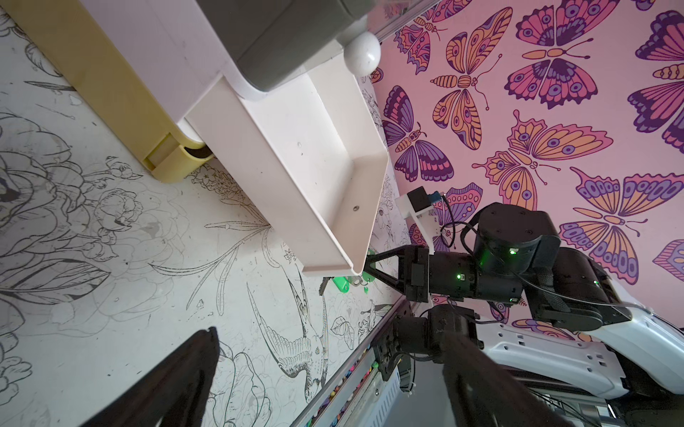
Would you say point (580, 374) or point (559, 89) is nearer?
point (580, 374)

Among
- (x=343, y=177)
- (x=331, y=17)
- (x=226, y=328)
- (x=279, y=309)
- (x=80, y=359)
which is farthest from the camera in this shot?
(x=343, y=177)

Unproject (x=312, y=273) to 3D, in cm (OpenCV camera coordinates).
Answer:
(-1.8, 5.8, 23.1)

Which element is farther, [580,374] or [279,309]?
[580,374]

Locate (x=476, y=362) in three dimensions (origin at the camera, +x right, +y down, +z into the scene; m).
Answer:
(0.049, 0.048, 0.081)

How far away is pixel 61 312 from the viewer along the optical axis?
0.153m

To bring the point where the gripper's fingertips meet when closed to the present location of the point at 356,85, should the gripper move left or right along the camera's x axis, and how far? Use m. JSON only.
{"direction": "right", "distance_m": 0.029}

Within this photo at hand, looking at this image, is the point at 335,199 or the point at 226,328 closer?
the point at 226,328

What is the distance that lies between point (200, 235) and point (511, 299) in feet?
1.169

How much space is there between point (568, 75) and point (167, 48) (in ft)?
2.518

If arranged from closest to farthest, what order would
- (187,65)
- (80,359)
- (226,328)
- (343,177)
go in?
(187,65) → (80,359) → (226,328) → (343,177)

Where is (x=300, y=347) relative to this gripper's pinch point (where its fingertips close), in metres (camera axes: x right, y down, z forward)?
(-0.038, 0.111, 0.203)

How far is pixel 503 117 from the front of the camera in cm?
60.9

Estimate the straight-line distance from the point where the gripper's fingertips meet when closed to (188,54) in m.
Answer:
0.155

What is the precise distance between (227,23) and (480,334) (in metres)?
0.508

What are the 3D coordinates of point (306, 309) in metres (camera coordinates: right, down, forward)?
(-0.033, 0.124, 0.318)

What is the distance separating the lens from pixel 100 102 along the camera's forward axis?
179 mm

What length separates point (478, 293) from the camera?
30.5cm

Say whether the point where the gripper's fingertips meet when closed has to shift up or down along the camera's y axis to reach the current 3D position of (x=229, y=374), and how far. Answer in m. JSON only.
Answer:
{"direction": "down", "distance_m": 0.095}

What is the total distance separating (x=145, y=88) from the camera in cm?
15.5

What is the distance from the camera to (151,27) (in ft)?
0.422

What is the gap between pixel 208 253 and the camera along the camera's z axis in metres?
0.233

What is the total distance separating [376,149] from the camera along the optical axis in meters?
0.334

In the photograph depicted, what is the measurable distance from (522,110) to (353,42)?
0.625 m

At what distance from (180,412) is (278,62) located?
0.138m

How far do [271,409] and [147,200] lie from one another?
22.8 centimetres

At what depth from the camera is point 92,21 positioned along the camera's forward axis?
140 mm
